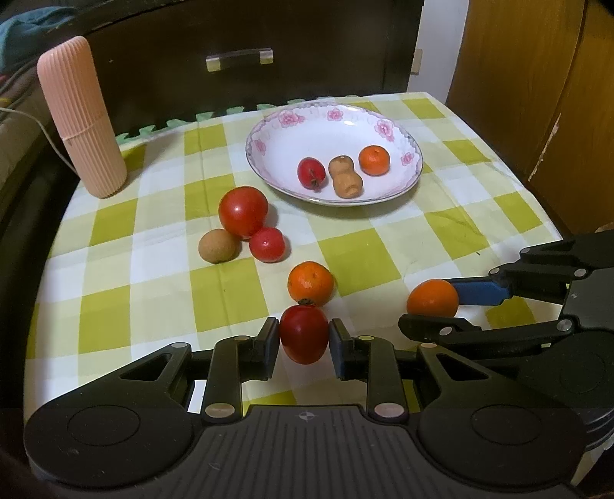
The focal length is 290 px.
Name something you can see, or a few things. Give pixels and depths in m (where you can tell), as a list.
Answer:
- big tomato [243, 211]: 0.220 m
- wooden cabinet [537, 77]
- small red tomato [303, 333]: 0.141 m
- brown round fruit [217, 246]: 0.217 m
- ribbed pink cylinder [81, 117]: 0.187 m
- tangerine [310, 283]: 0.198 m

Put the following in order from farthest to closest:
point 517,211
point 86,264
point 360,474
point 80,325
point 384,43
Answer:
point 384,43 > point 517,211 > point 86,264 > point 80,325 > point 360,474

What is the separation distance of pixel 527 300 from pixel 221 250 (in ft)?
0.920

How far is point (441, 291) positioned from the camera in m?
0.166

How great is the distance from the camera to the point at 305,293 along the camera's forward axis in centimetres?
19.9

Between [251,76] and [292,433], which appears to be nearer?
[292,433]

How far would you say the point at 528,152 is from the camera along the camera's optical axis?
57.3 centimetres

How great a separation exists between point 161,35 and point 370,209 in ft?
1.160

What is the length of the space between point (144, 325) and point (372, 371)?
0.186 meters

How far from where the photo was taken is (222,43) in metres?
0.293

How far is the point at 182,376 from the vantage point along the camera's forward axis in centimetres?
8.1

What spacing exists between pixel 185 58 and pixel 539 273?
0.441 m

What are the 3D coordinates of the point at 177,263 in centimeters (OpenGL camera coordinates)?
(-11.0, -0.4, -22.9)

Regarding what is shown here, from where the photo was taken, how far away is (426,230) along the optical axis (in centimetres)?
25.9

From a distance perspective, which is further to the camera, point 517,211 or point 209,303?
point 517,211

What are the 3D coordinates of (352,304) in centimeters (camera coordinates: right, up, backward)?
(3.5, -3.4, -21.7)

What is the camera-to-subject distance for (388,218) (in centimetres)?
26.6

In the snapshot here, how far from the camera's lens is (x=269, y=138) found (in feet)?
0.991
